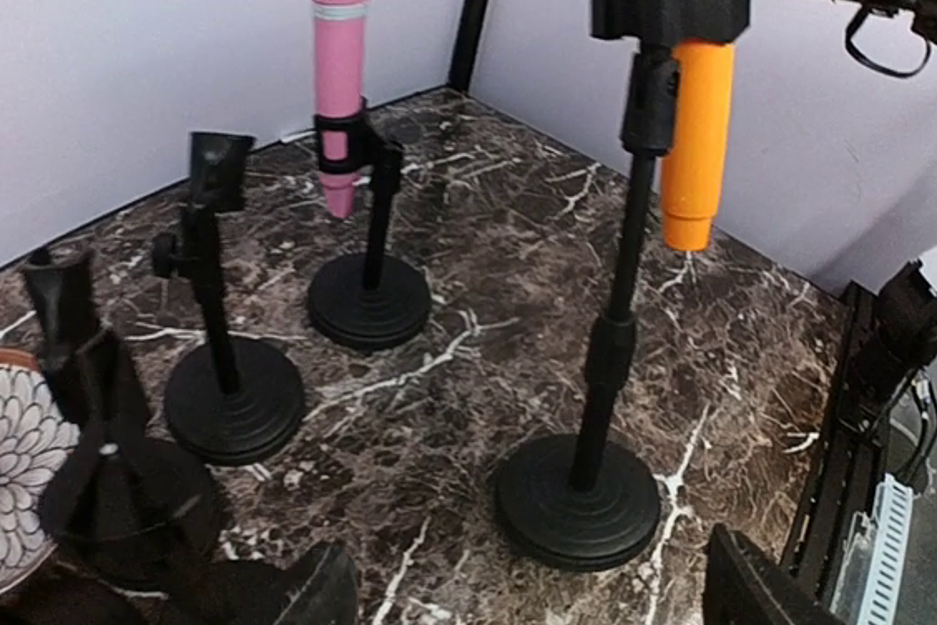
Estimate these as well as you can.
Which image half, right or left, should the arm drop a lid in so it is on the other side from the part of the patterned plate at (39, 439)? right
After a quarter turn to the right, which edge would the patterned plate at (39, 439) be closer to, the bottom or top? top
